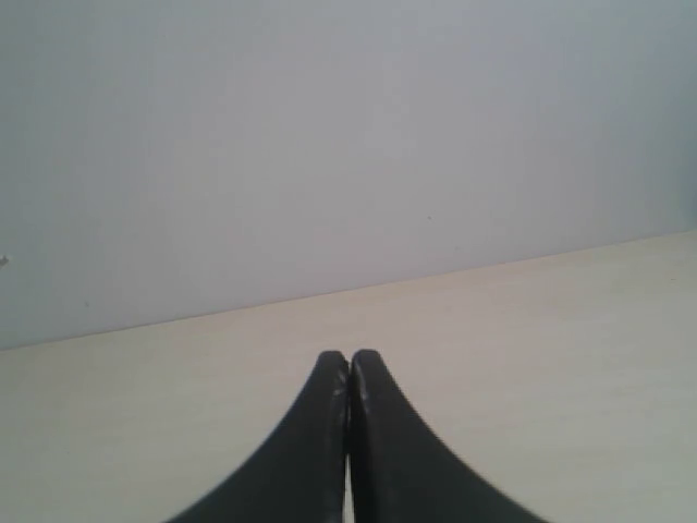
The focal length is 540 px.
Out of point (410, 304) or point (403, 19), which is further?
point (410, 304)

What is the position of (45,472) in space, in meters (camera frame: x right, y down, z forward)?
(-0.259, 0.201, 0.466)

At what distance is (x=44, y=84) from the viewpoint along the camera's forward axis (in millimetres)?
581

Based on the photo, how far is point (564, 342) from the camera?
1.674ft

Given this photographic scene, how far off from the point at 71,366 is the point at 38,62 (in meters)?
0.340

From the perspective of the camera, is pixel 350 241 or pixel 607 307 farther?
pixel 350 241

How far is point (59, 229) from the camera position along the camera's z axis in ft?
2.143

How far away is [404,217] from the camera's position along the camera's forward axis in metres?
0.651

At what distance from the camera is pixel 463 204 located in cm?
64.4

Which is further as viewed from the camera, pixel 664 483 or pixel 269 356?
pixel 269 356

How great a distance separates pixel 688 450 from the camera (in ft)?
1.214

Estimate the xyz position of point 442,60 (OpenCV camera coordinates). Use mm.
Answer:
(102, -190, 573)

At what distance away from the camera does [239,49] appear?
1.858 ft

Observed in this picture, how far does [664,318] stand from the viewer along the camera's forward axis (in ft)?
1.705

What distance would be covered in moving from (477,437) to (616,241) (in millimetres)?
383

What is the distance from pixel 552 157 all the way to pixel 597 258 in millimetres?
142

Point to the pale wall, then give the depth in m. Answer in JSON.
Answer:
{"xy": [328, 143], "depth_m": 0.611}

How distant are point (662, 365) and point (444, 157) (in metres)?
0.300
